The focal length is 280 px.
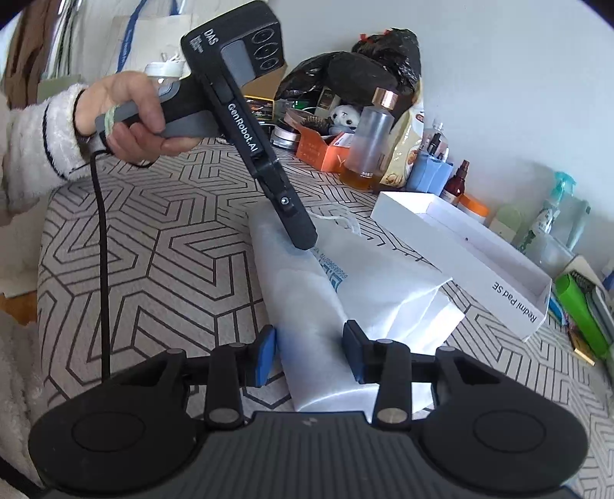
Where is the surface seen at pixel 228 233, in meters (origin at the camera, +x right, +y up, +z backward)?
(-0.077, 0.030, -0.269)

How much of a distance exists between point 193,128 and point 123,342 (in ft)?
0.555

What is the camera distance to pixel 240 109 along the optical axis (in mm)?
152

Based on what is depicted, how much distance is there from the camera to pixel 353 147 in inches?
19.03

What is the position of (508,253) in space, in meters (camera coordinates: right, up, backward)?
(0.338, 0.019, -0.397)

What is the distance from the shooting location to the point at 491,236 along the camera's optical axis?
420 millimetres

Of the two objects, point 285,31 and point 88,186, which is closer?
point 88,186

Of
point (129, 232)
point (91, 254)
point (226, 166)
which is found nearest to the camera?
point (91, 254)

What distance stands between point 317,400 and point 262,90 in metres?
0.747

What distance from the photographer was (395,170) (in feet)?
1.572

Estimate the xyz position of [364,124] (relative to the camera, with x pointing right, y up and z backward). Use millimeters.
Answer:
(100, 248, -457)

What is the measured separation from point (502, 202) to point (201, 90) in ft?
1.926

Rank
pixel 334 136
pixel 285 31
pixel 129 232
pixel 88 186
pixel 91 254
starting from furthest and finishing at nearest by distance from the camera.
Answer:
pixel 285 31 > pixel 334 136 > pixel 88 186 > pixel 129 232 > pixel 91 254

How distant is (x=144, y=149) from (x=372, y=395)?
0.795 feet

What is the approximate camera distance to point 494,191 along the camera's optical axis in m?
0.505

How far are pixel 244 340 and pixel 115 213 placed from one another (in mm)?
197

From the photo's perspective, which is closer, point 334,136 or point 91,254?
point 91,254

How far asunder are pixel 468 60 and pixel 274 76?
0.485 metres

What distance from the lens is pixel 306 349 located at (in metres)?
0.127

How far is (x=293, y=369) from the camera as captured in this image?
0.126 m

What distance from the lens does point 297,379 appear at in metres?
0.121

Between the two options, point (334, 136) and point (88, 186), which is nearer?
point (88, 186)

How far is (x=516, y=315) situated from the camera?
258 millimetres
